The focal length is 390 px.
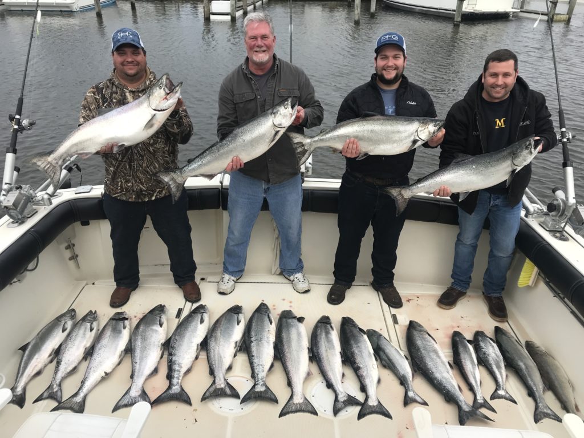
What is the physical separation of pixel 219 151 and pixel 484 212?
92.5 inches

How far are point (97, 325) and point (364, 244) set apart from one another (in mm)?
2657

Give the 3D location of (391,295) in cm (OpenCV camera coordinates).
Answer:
(98, 75, 389)

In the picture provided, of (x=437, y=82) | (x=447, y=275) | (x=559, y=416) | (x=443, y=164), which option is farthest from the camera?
(x=437, y=82)

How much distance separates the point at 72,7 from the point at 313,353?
121 feet

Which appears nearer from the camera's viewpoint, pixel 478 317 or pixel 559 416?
pixel 559 416

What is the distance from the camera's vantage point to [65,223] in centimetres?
364

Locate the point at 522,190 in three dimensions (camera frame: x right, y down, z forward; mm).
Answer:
(1896, -237, 3254)

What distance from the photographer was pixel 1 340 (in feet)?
10.1

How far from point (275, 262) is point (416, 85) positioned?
2.22 m

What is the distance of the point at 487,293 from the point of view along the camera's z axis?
12.5ft

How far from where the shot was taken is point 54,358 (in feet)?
10.3

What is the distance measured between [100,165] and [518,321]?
1022 centimetres

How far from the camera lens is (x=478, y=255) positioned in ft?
13.3

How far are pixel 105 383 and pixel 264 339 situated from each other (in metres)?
1.24

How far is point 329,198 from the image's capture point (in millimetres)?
3914

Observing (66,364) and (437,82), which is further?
(437,82)

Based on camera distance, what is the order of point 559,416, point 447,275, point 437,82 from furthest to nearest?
point 437,82 > point 447,275 > point 559,416

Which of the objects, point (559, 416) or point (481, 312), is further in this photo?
point (481, 312)

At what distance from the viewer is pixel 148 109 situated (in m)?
2.80

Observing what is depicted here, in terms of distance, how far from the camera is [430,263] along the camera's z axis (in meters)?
4.16

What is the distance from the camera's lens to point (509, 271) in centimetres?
389

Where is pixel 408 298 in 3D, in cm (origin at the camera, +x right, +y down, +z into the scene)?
(118, 81, 401)
